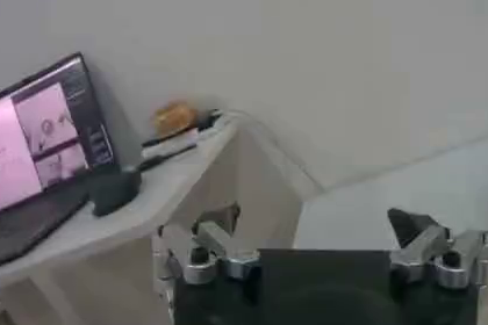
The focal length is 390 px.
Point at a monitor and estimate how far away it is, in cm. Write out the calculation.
Location: (34, 132)
Edge pixels: (15, 84), (55, 187)
Apparent span = sqrt((55 - 15)^2 + (187 - 84)^2) = 110 px
True span ≈ 23.5 cm
Distance = focal length * true span / apparent span = 390 * 23.5 / 110 = 83.3 cm
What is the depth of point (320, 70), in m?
0.69
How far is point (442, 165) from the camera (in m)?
0.66
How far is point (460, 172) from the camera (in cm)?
61.9
